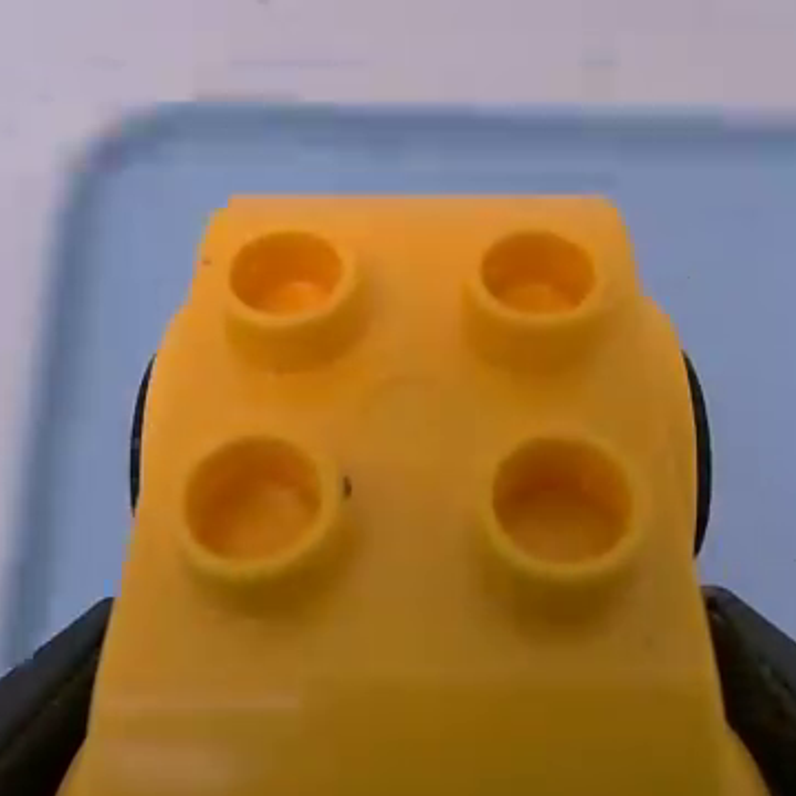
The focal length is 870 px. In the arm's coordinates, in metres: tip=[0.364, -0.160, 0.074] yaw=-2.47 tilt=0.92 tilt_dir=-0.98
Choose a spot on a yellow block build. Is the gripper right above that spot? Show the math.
Yellow block build: pixel (399, 527)
Going straight down, the gripper lands at: (413, 642)
Gap right in the picture ≈ -0.003 m
Gap up in the picture ≈ 0.005 m
Picture right, in the arm's axes = (cos(yaw), sin(yaw)) = (cos(-2.47), sin(-2.47)) = (-0.783, -0.622)
Picture up, in the arm's axes = (-sin(yaw), cos(yaw)) = (0.622, -0.783)
Move = gap right × picture right + gap up × picture up = -0.003 × (-0.783, -0.622) + 0.005 × (0.622, -0.783) = (0.005, -0.002) m
New position = tip + move = (0.364, -0.160) + (0.005, -0.002) = (0.369, -0.162) m
Distance to move = √(0.005² + (-0.002)²) = 0.005 m
Lined up (within 0.02 m)? 0.005 < 0.02, so yes
